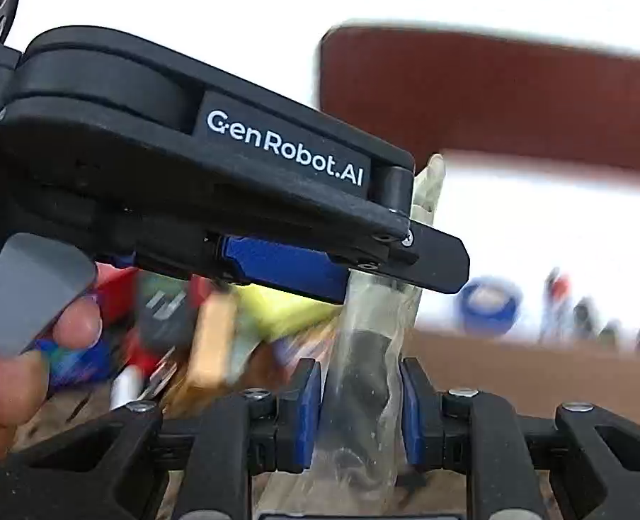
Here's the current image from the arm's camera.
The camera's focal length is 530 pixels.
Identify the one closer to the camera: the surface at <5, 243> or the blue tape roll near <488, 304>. the surface at <5, 243>
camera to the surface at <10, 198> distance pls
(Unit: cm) 10.1cm
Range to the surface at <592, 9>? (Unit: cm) 41.1cm
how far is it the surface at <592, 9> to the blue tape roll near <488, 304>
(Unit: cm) 30.0cm
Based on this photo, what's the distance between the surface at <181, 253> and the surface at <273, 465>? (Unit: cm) 10.3cm
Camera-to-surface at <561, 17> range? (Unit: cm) 42.4cm
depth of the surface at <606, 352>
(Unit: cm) 24.6cm
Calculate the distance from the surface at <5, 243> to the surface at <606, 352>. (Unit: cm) 26.7cm
